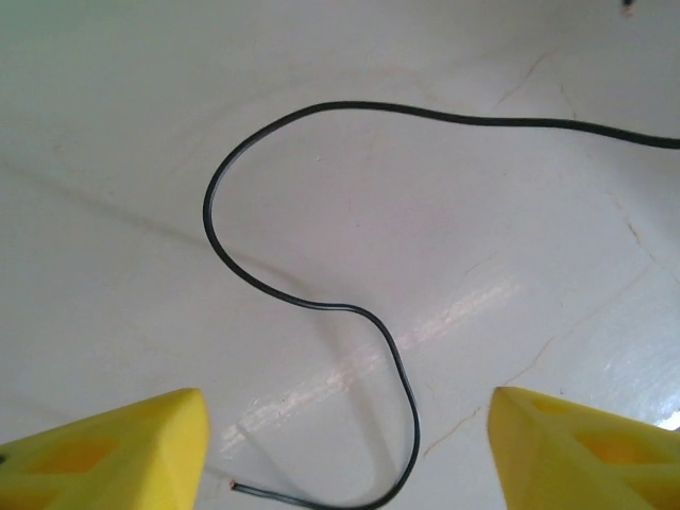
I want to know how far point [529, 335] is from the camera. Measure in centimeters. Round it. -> ~23 cm
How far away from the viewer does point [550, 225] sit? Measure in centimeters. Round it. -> ~22 cm
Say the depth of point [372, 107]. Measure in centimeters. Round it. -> ~20 cm
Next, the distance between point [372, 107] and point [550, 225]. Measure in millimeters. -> ~115 mm
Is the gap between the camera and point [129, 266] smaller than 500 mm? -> yes
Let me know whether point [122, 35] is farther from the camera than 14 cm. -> yes
